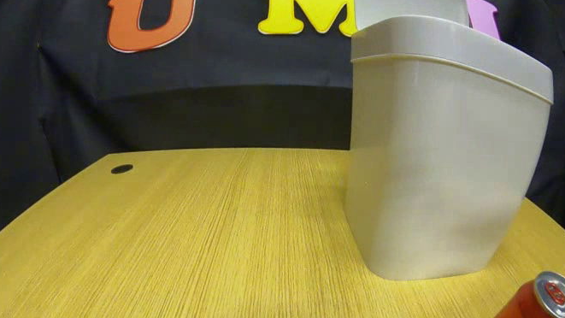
What is the distance between the camera and pixel 218,187? No need to be exact.

approx. 18 inches

quick check: pixel 454,123 or pixel 285,293 closer to cam?

pixel 454,123

How much further from the camera does pixel 216,116 appear to be than pixel 155,200? No need to be exact.

approx. 10 inches

Compute the depth of pixel 242,265 in camera coordinates. No need to be exact.

approx. 11 inches

Can you estimate how far pixel 155,200 is from pixel 285,293? No need to be exact.

approx. 12 inches

